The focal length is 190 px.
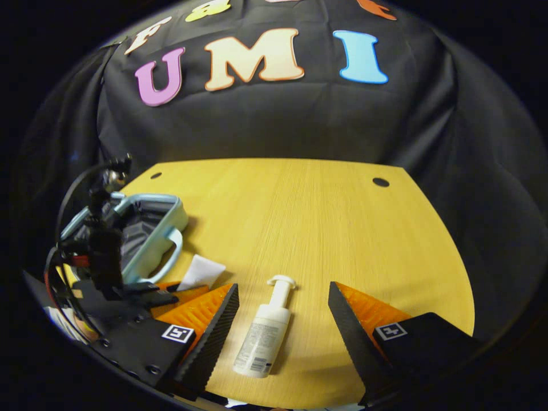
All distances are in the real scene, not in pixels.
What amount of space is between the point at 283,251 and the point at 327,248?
0.248 ft

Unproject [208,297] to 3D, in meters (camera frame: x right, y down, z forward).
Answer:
(-0.050, 0.078, 0.116)

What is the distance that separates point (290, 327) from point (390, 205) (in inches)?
14.21

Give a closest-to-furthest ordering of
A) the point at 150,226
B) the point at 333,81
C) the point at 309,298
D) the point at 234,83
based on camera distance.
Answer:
1. the point at 309,298
2. the point at 150,226
3. the point at 333,81
4. the point at 234,83

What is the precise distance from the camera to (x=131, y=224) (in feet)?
1.277

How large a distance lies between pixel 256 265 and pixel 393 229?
27.7 centimetres

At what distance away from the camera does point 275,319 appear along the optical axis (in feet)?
0.569

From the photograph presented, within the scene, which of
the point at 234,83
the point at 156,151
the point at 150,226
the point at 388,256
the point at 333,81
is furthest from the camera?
the point at 156,151

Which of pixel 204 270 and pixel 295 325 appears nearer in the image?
pixel 295 325

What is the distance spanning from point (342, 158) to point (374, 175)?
159 mm

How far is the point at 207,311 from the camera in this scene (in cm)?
9.6

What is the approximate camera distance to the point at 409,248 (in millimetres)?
264

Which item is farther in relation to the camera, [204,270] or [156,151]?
[156,151]

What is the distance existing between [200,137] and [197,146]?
0.166 feet

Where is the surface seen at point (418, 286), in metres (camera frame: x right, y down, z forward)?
(0.231, 0.147, 0.197)

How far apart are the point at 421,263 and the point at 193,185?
2.091 feet

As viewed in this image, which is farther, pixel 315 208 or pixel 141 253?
pixel 315 208

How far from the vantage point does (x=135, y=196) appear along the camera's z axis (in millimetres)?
408

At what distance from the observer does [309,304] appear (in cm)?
21.9

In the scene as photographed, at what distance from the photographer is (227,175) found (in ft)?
1.884

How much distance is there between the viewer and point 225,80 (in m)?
0.505

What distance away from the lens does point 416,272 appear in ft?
0.721

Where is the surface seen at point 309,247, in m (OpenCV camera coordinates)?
(0.062, 0.083, 0.307)
